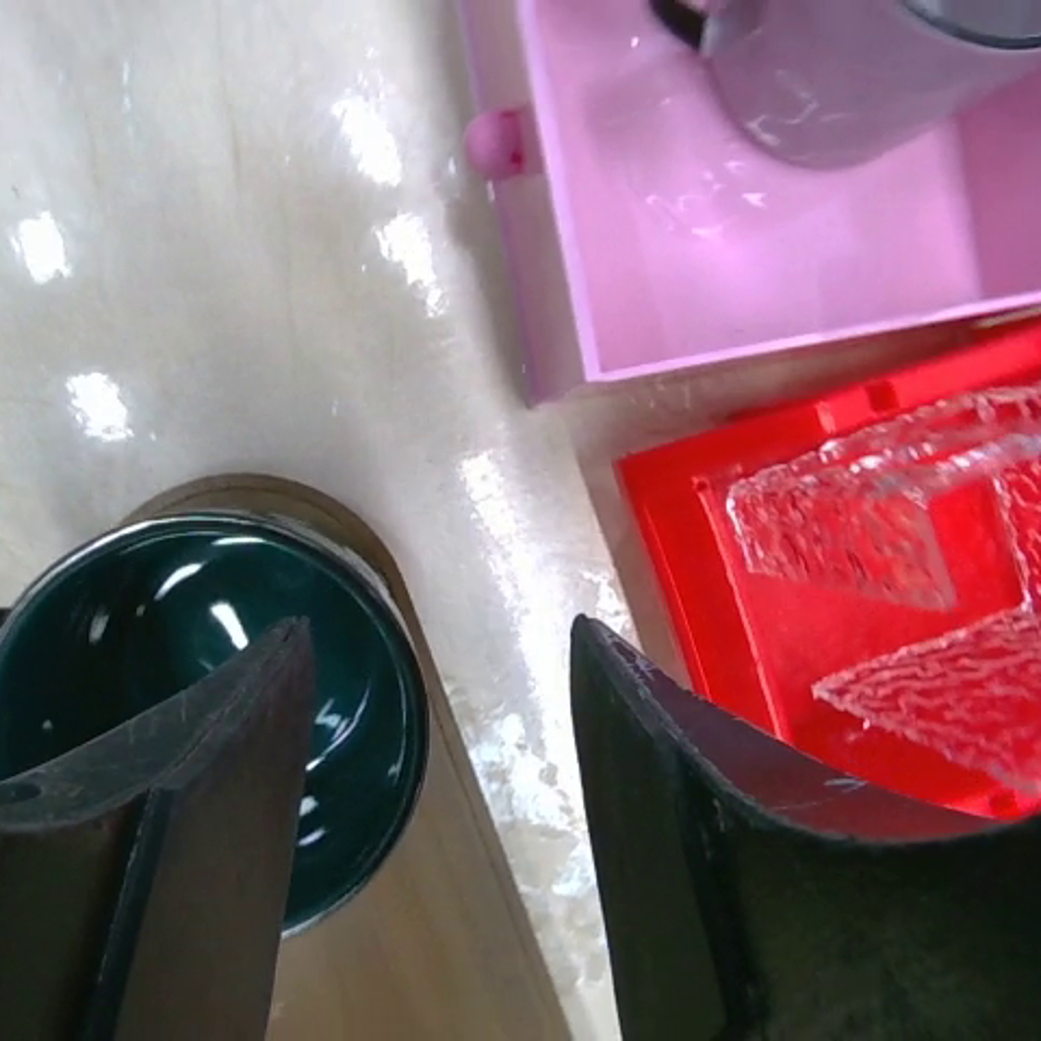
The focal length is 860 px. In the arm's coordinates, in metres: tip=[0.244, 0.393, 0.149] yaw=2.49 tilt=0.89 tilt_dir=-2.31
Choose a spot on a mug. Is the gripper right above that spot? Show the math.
Mug: pixel (829, 81)
Going straight down, the gripper lands at: (406, 598)
Offset right in the image ≈ 0.113 m
Offset up in the image ≈ 0.143 m
Image right, in the arm's axes = (cos(yaw), sin(yaw)) = (cos(2.49), sin(2.49)) = (-0.795, 0.606)
Image up, in the arm's axes = (-sin(yaw), cos(yaw)) = (-0.606, -0.795)
Move = offset right × image right + offset up × image up = 0.113 × (-0.795, 0.606) + 0.143 × (-0.606, -0.795) = (-0.176, -0.045) m
Target = tip + move = (0.244, 0.393) + (-0.176, -0.045) = (0.068, 0.348) m
Distance to move = √((-0.176)² + (-0.045)²) = 0.182 m
Lined up (within 0.02 m)? 0.182 ≥ 0.02, so no
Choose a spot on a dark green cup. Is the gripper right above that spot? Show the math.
Dark green cup: pixel (33, 677)
Going straight down, the gripper lands at: (406, 598)
Offset right in the image ≈ -0.082 m
Offset up in the image ≈ -0.011 m
Image right, in the arm's axes = (cos(yaw), sin(yaw)) = (cos(2.49), sin(2.49)) = (-0.795, 0.606)
Image up, in the arm's axes = (-sin(yaw), cos(yaw)) = (-0.606, -0.795)
Move = offset right × image right + offset up × image up = -0.082 × (-0.795, 0.606) + (-0.011) × (-0.606, -0.795) = (0.072, -0.041) m
Target = tip + move = (0.244, 0.393) + (0.072, -0.041) = (0.316, 0.352) m
Distance to move = √(0.072² + (-0.041)²) = 0.083 m
Lined up (within 0.02 m)? 0.083 ≥ 0.02, so no
